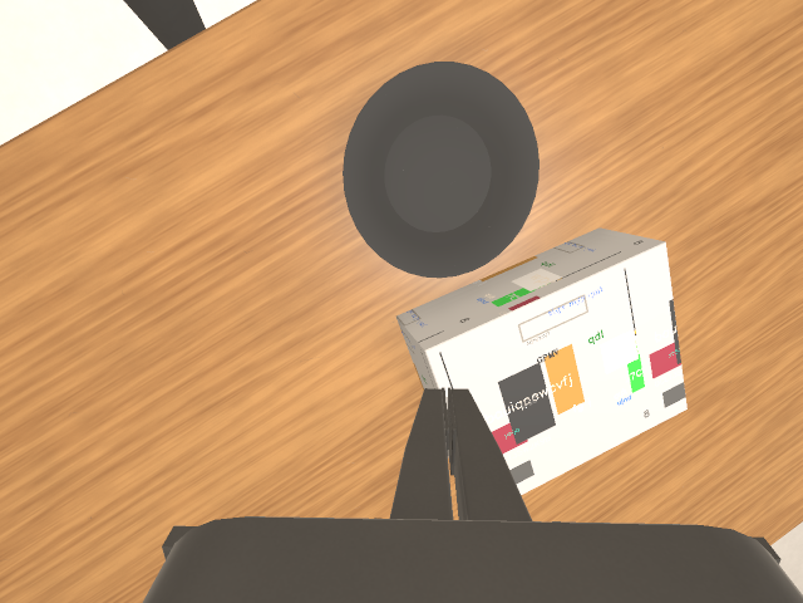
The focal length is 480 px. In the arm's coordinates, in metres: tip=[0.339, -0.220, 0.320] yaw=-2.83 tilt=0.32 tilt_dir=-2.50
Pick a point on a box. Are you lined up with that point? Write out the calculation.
Box: pixel (560, 351)
Where the gripper would land: (334, 255)
Offset right in the picture ≈ 0.169 m
Offset up in the picture ≈ -0.072 m
Picture right, in the arm's axes = (cos(yaw), sin(yaw)) = (cos(-2.83), sin(-2.83)) = (-0.952, -0.307)
Picture up, in the arm's axes = (-sin(yaw), cos(yaw)) = (0.307, -0.952)
Move = offset right · picture right + offset up · picture up = 0.169 · (-0.952, -0.307) + (-0.072) · (0.307, -0.952) = (-0.183, 0.017) m
New position = tip + move = (0.339, -0.220) + (-0.183, 0.017) = (0.156, -0.203) m
Length of the move = √((-0.183)² + 0.017²) = 0.184 m
Lined up (within 0.02 m)? 0.184 ≥ 0.02, so no
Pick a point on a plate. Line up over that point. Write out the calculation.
Plate: pixel (441, 170)
Where the gripper would land: (334, 255)
Offset right in the picture ≈ 0.092 m
Offset up in the picture ≈ 0.068 m
Picture right, in the arm's axes = (cos(yaw), sin(yaw)) = (cos(-2.83), sin(-2.83)) = (-0.952, -0.307)
Picture up, in the arm's axes = (-sin(yaw), cos(yaw)) = (0.307, -0.952)
Move = offset right · picture right + offset up · picture up = 0.092 · (-0.952, -0.307) + 0.068 · (0.307, -0.952) = (-0.067, -0.093) m
New position = tip + move = (0.339, -0.220) + (-0.067, -0.093) = (0.272, -0.313) m
Length of the move = √((-0.067)² + (-0.093)²) = 0.115 m
Lined up to begin with (within 0.02 m)? 0.115 ≥ 0.02, so no
